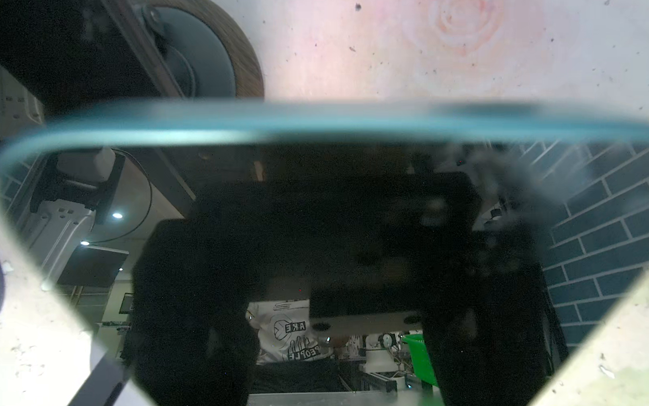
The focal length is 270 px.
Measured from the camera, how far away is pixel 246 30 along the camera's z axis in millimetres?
147

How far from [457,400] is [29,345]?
0.743ft

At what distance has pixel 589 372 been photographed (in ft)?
0.497

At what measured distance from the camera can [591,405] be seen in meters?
0.153

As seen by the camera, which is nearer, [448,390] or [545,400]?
[448,390]

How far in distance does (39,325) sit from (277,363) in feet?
0.456

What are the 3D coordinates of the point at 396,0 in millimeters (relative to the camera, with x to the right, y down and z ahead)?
(39, -100, 142)

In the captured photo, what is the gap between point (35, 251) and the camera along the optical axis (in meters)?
0.096

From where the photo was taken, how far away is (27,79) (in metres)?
0.078

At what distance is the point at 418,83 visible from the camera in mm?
145

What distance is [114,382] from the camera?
120mm

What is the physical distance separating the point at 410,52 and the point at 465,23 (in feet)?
0.107

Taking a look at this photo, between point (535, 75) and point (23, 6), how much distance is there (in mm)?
198

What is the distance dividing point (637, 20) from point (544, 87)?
0.059 metres

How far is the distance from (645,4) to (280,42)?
19.7 centimetres

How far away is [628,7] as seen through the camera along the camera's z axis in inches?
5.35

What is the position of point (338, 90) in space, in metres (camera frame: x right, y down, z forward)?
(0.009, -0.057, 0.147)

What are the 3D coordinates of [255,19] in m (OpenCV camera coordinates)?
(-0.036, -0.090, 0.147)

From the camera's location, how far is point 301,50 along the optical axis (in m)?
0.146

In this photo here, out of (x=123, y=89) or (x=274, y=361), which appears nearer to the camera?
(x=123, y=89)
